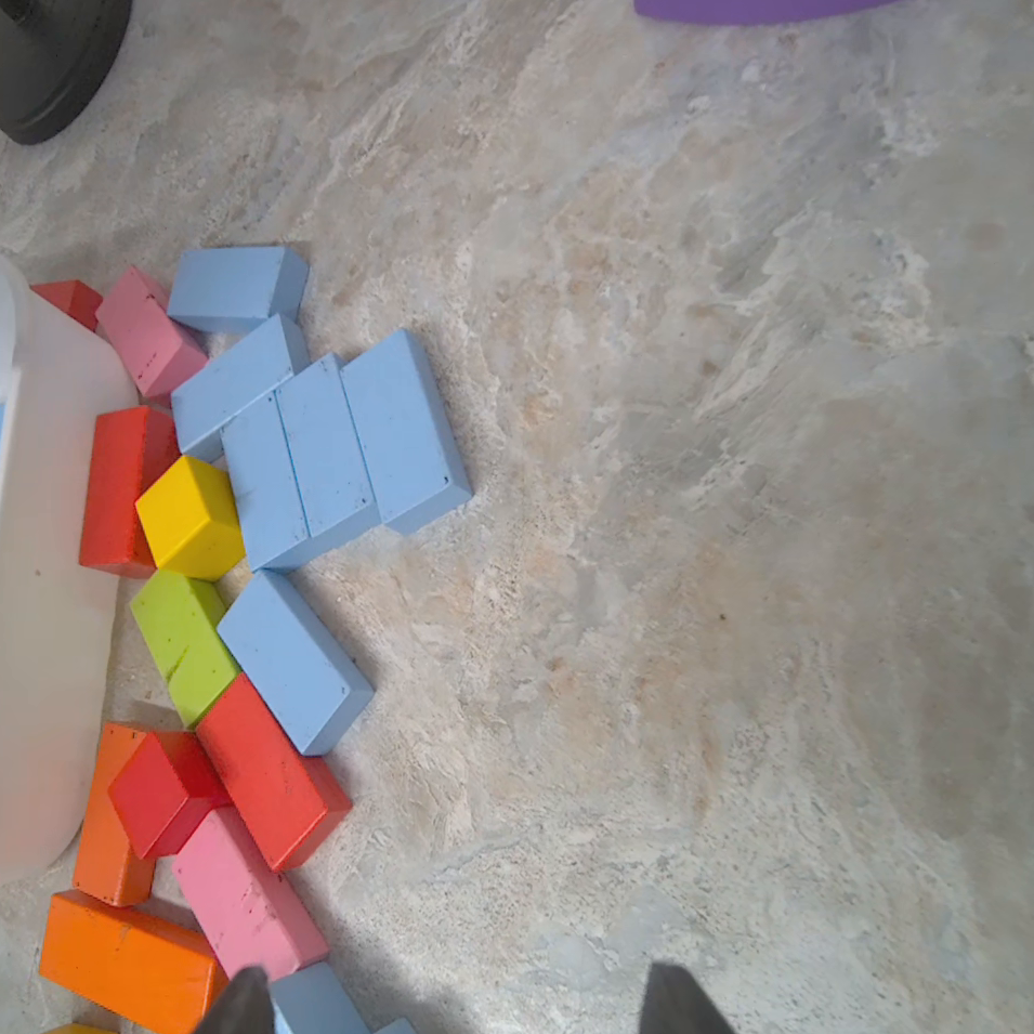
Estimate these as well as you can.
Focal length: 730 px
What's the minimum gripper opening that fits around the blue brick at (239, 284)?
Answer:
3.4 cm
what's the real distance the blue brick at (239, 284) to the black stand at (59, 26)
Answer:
23.4 cm
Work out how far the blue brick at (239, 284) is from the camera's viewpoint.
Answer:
30.2 cm
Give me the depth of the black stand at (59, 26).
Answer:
40.0 cm
